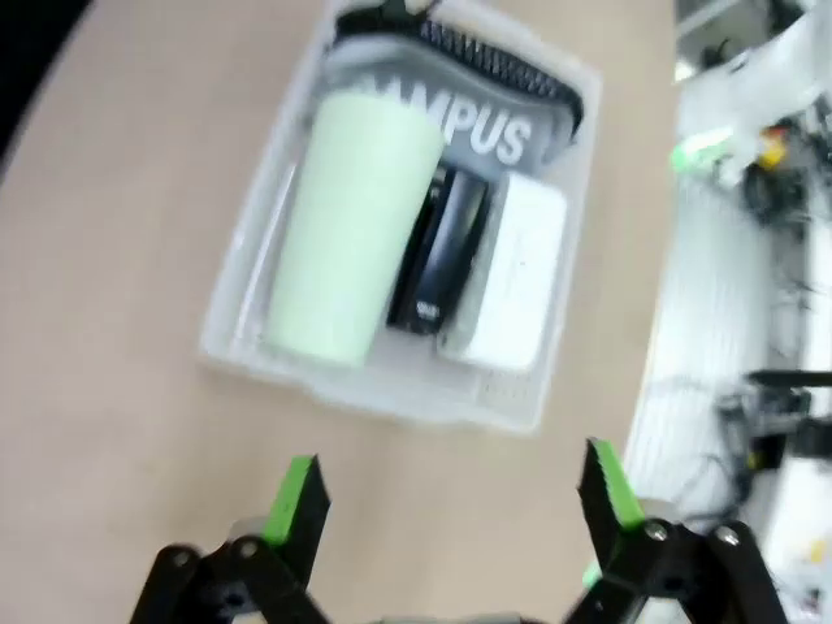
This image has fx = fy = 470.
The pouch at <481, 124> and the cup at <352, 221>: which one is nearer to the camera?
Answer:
the cup
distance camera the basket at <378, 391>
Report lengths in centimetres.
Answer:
34.8 cm
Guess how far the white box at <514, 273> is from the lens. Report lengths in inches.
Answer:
12.3 in
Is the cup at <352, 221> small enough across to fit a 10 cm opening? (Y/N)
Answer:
Y
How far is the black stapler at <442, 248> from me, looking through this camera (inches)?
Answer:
12.5 in
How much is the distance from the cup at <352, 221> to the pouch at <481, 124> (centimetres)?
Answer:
13.8 cm
